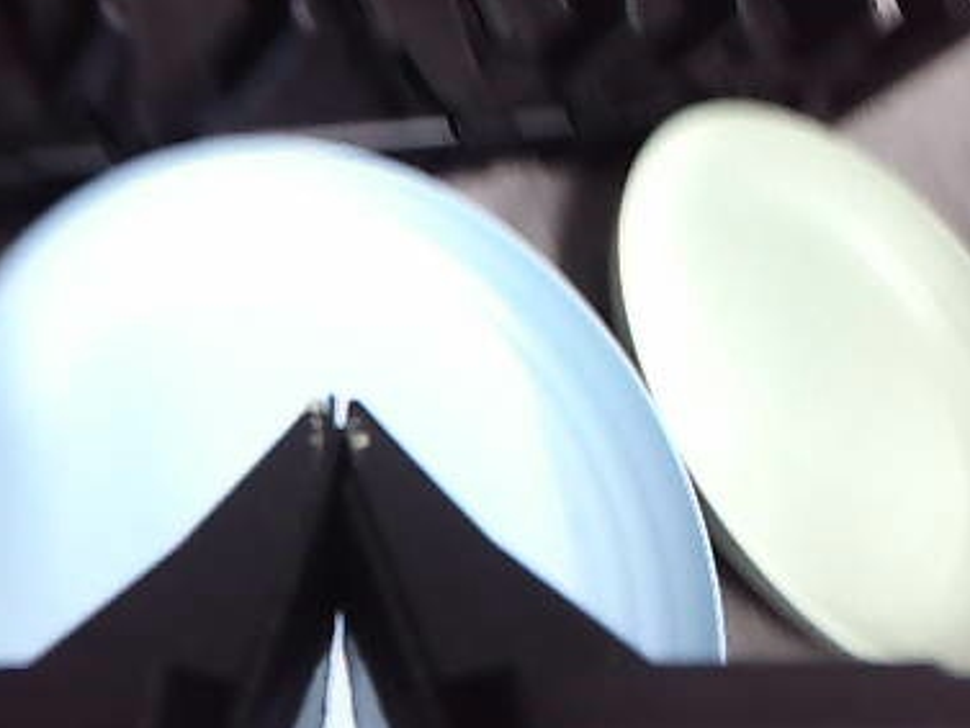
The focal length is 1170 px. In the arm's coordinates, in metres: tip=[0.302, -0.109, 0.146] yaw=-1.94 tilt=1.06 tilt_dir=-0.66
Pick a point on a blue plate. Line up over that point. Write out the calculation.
Blue plate: at (266, 384)
Going straight down, the gripper lands at: (12, 720)
Error right in the image ≈ 0.052 m
Error up in the image ≈ 0.087 m
Image right, in the arm's axes = (cos(yaw), sin(yaw)) = (cos(-1.94), sin(-1.94)) = (-0.361, -0.933)
Image up, in the arm's axes = (-sin(yaw), cos(yaw)) = (0.933, -0.361)
Move = error right × image right + error up × image up = 0.052 × (-0.361, -0.933) + 0.087 × (0.933, -0.361) = (0.062, -0.080) m
Goal = tip + move = (0.302, -0.109) + (0.062, -0.080) = (0.364, -0.189) m
Length of the move = √(0.062² + (-0.080)²) = 0.101 m
Lined up before moving (within 0.02 m)? 0.101 ≥ 0.02, so no
